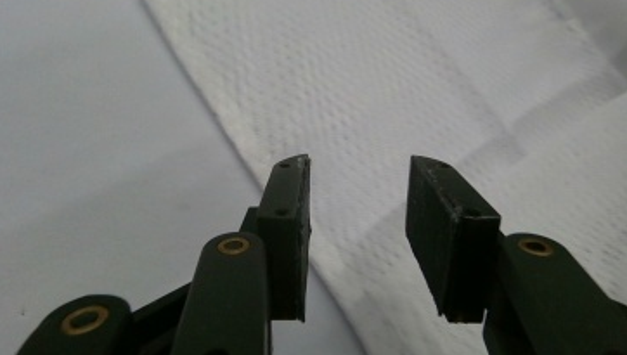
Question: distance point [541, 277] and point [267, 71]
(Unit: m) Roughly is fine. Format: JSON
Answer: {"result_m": 0.14}

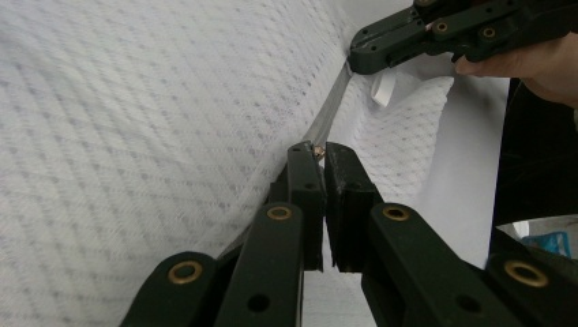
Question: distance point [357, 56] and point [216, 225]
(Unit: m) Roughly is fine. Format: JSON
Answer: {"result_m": 0.12}

